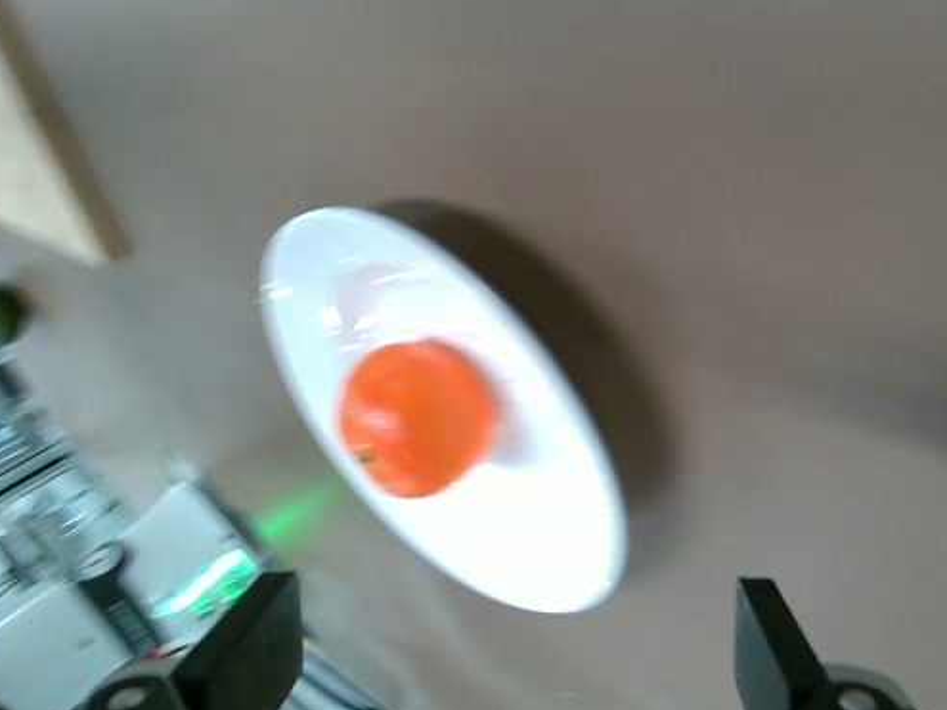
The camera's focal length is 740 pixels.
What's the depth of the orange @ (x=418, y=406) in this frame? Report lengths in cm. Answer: about 31.1 centimeters
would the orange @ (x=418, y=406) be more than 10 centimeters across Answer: nope
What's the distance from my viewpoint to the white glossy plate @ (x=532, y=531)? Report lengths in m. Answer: about 0.357 meters
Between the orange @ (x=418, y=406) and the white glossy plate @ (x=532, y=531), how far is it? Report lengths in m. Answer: about 0.092 meters
